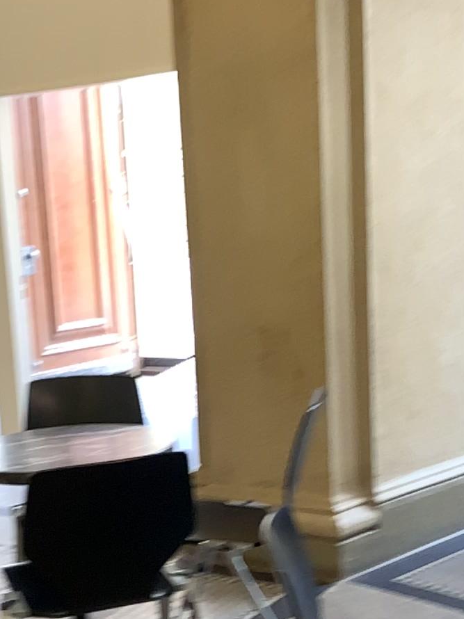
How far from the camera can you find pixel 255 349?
13.8ft

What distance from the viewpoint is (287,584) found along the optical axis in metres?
1.81

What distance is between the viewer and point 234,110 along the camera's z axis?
4.15 m

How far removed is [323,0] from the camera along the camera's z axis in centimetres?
396

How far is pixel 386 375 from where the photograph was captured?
4.27m

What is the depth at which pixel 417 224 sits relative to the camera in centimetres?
434

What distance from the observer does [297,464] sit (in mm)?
4153

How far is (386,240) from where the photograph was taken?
422 centimetres
